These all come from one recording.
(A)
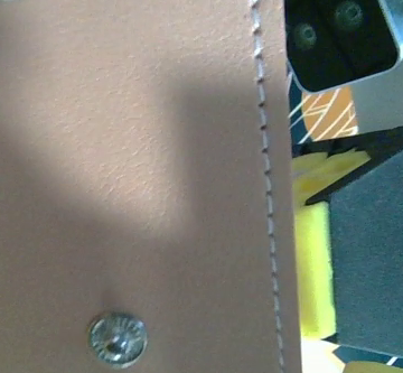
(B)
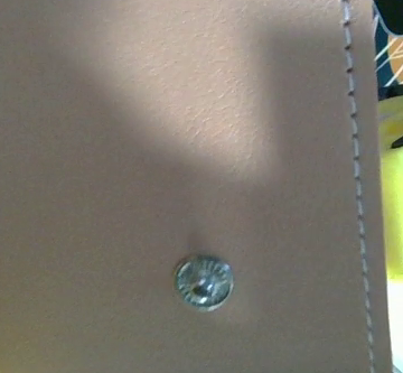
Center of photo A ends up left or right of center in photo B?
right

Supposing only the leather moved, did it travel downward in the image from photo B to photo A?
yes

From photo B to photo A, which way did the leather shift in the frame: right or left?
left

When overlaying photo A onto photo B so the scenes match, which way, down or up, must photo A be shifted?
up

